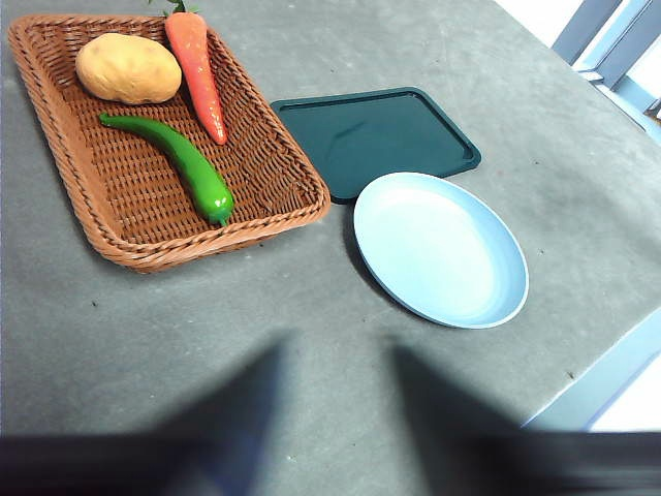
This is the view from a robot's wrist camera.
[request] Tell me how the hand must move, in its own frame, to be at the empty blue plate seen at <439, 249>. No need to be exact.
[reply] 11 cm right, 11 cm down, 37 cm forward.
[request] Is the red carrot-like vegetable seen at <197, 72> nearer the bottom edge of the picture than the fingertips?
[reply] No.
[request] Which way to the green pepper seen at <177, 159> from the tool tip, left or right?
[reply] Left.
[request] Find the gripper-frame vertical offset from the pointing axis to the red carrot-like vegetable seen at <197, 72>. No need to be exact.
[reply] 7 cm up.
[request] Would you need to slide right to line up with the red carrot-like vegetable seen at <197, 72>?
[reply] No.
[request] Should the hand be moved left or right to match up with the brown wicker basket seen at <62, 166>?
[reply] Left.
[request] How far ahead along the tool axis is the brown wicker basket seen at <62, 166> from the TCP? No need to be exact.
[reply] 23 cm.
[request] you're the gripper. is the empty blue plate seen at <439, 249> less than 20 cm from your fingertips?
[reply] No.
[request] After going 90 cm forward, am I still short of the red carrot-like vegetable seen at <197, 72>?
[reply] No.
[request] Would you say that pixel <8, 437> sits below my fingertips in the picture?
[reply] Yes.
